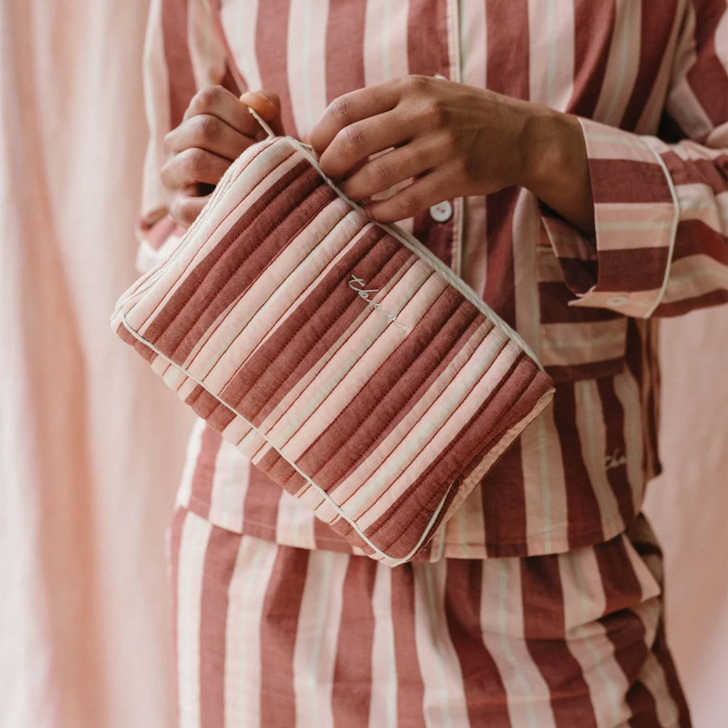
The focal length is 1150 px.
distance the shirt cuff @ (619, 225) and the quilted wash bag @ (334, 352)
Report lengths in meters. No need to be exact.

0.19

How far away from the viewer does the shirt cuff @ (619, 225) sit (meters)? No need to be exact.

0.71

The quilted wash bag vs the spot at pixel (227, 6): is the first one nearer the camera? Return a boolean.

true

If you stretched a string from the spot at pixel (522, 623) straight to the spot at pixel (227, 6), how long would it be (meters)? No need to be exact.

0.49

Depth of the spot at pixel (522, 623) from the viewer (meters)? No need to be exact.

0.77

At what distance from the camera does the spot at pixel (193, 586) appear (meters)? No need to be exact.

0.83

